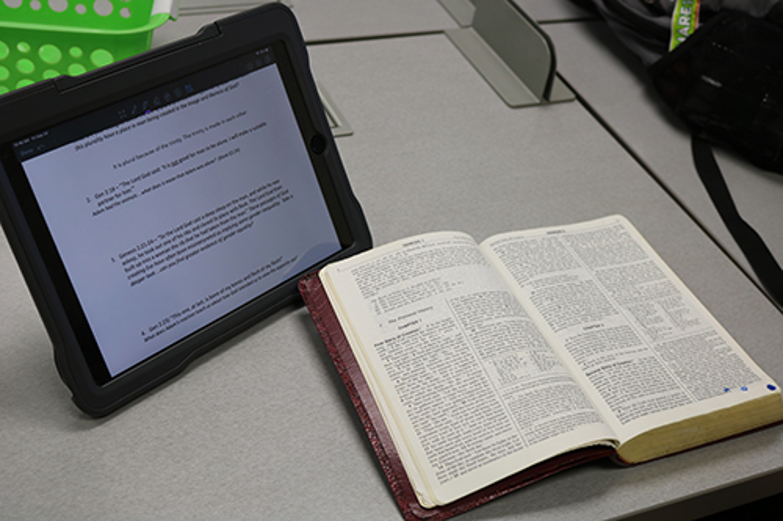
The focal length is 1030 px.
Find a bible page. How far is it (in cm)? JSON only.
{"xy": [456, 365], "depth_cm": 68.2}
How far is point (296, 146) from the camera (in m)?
0.732
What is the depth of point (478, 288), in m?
0.725
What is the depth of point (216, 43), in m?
0.683
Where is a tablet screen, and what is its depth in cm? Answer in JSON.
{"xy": [179, 205], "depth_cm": 67.6}
